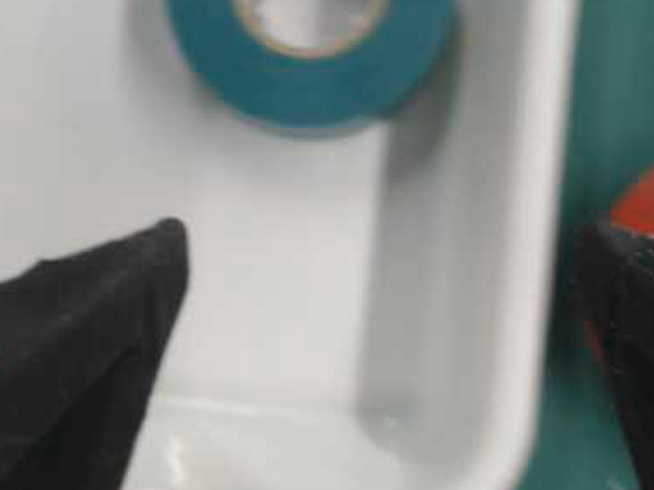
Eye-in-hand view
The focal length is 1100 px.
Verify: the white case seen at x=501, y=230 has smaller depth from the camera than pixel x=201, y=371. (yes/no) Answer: Yes
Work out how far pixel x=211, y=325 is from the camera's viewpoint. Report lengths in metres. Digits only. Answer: 0.28
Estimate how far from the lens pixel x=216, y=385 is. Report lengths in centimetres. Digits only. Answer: 28
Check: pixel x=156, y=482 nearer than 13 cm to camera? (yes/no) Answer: No
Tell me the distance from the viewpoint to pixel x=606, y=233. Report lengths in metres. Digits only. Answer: 0.15
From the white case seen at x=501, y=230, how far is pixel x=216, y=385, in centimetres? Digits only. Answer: 9
